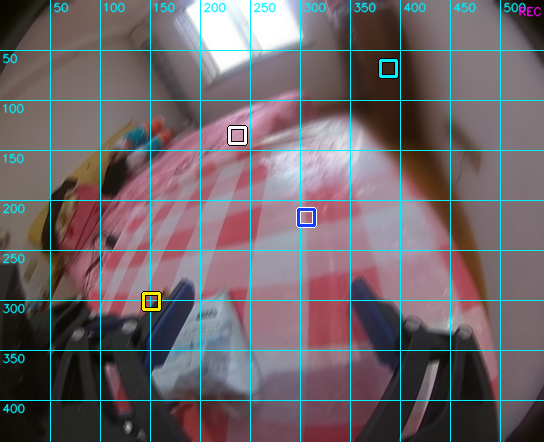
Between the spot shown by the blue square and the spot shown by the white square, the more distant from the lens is the spot shown by the white square.
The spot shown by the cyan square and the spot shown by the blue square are 1.311 m apart.
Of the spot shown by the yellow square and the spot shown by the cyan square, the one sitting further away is the spot shown by the cyan square.
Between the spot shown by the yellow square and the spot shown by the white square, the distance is 0.841 m.
